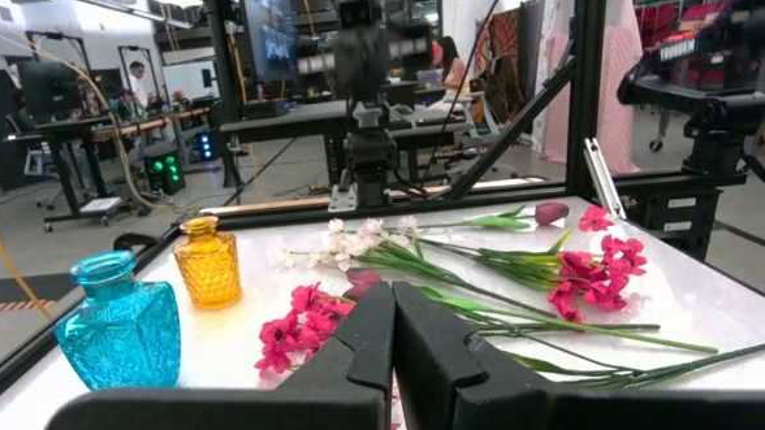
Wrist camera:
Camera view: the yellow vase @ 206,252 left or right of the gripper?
Left
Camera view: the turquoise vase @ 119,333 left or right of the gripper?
Left
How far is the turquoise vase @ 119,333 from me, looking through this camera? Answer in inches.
12.5 in
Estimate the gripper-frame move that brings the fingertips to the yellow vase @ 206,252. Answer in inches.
7.2 in left, 5.2 in down, 14.3 in forward
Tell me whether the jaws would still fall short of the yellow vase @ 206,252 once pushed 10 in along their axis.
Yes
